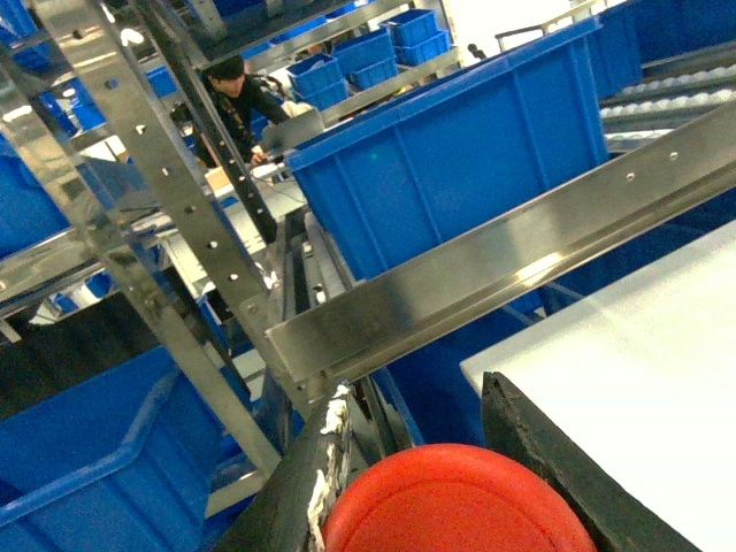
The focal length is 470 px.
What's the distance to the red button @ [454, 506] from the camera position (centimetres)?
6.7cm or so.

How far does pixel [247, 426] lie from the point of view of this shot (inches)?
I'd estimate 23.9in.

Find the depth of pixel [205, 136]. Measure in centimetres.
110.8cm or so.

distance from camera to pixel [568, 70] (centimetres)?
Roughly 48.3cm from the viewpoint.

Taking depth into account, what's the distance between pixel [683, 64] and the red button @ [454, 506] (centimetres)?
Close to 121.5cm.

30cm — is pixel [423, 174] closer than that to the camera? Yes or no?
No

